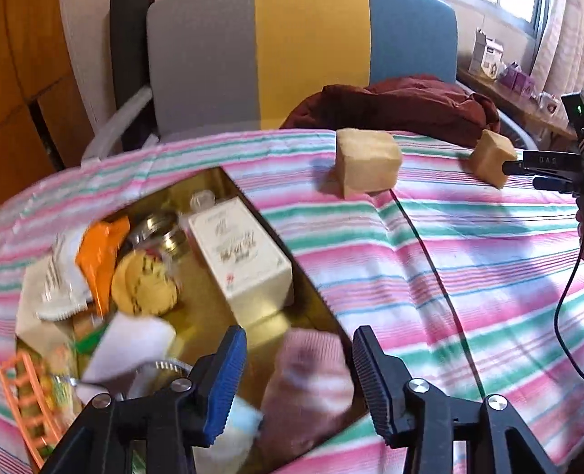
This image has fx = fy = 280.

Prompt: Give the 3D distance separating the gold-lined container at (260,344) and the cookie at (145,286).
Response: Approximately 10.2 centimetres.

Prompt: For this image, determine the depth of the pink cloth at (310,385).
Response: Approximately 14.4 centimetres.

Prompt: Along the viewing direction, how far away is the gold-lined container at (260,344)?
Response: Approximately 21.0 centimetres.

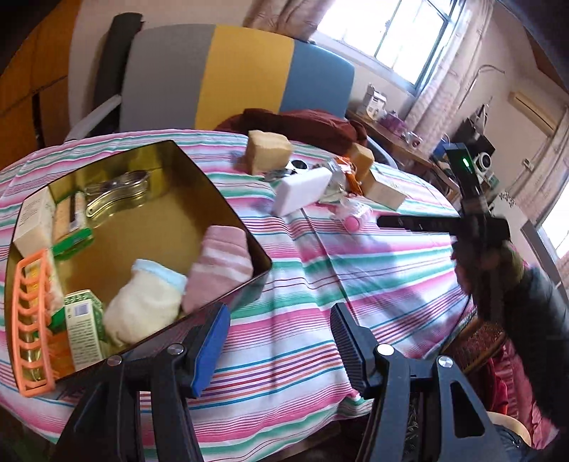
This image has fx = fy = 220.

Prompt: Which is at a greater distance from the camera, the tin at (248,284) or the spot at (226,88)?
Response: The spot at (226,88).

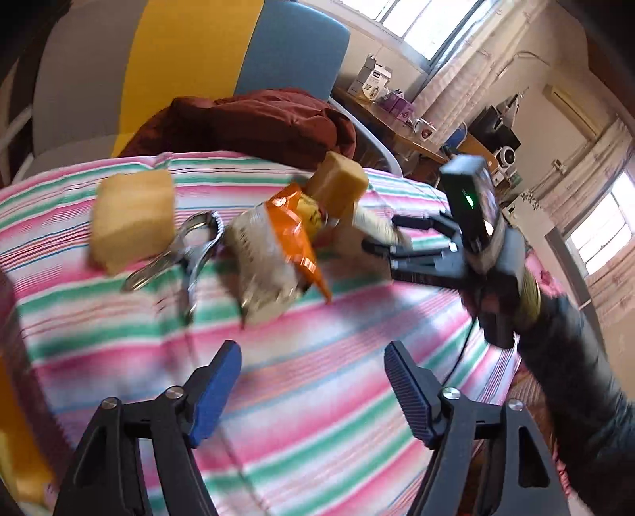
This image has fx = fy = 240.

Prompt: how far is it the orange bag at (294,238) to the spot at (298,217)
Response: Approximately 2.6 centimetres.

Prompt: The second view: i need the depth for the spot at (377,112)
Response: Approximately 117.2 centimetres.

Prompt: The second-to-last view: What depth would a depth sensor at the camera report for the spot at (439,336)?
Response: Approximately 26.2 centimetres.

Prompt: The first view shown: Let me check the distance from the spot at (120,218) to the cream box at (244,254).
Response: Approximately 16.4 centimetres.

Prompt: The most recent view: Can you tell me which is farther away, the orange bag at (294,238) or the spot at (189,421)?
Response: The orange bag at (294,238).

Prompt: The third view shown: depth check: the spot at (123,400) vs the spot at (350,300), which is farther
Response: The spot at (350,300).

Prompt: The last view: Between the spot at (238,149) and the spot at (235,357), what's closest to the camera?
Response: The spot at (235,357).

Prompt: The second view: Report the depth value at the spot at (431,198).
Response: Approximately 66.6 centimetres.

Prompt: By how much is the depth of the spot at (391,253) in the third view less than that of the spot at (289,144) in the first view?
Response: 17.4 centimetres.

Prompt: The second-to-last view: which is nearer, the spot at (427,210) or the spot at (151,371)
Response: The spot at (151,371).

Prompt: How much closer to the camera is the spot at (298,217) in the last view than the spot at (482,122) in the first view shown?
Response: 17.9 centimetres.

